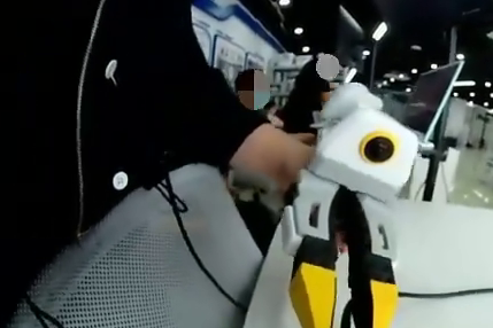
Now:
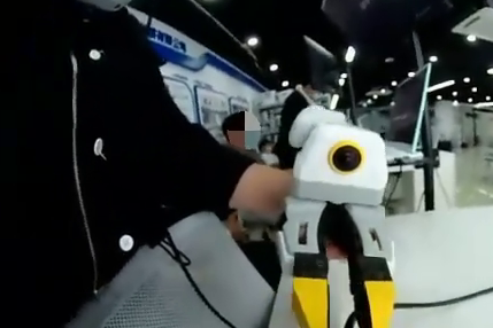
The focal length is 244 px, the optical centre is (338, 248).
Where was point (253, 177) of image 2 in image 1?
[263, 139]
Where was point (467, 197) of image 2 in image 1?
[461, 195]
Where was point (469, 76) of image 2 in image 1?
[491, 81]
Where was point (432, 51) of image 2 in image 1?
[461, 48]
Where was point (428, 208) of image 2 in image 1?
[425, 198]
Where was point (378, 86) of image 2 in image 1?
[398, 70]
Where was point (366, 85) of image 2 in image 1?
[386, 67]
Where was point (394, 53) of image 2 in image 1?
[425, 43]
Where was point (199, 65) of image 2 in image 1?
[224, 15]
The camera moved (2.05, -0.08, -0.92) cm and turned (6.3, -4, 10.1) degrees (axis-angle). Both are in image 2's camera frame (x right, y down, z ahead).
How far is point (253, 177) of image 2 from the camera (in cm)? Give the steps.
Match in image 1: (263, 139)
Lens distortion: too large to triangulate
Depth ≈ 31.7 cm
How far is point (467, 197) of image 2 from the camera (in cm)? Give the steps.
Match in image 1: (461, 195)
Lens distortion: too large to triangulate
Depth ≈ 300.6 cm
